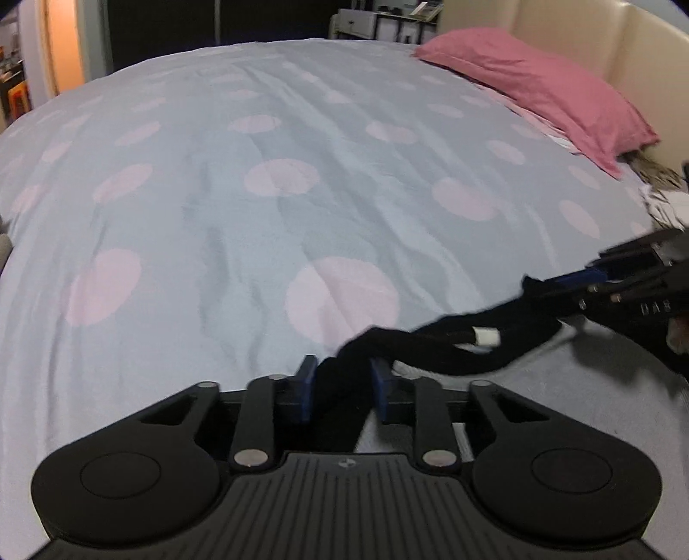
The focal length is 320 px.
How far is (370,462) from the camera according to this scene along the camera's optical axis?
57 millimetres

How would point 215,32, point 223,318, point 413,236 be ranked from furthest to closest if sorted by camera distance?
point 215,32 > point 413,236 > point 223,318

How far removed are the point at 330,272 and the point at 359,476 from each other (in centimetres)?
17.5

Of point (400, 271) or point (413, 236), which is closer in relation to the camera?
point (400, 271)

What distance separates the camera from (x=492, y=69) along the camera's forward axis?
69.2 cm

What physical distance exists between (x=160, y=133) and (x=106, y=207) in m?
0.177

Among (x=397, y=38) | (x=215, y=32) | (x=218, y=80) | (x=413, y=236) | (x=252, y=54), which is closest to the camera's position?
(x=413, y=236)

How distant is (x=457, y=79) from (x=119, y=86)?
0.972m

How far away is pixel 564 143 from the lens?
0.534 m

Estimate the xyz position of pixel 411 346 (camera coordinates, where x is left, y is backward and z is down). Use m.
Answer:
(-0.034, -0.160, 0.035)

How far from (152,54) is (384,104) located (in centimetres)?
219.7

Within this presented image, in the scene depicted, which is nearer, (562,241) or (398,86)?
(562,241)

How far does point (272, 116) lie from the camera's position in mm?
405

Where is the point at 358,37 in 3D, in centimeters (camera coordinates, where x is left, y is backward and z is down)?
(-7.8, -146.7, -141.2)

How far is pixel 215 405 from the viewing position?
0.261ft

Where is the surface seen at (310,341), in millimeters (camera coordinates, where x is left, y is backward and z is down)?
(20, -184, 37)

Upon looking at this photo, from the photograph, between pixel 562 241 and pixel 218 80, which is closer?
pixel 562 241

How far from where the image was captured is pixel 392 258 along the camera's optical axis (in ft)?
0.781

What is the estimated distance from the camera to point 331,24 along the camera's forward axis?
5.917 feet

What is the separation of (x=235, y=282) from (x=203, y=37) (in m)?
2.405

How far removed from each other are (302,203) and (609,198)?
0.523 m

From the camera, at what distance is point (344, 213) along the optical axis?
0.268 m

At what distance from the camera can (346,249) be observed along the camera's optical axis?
0.238 meters
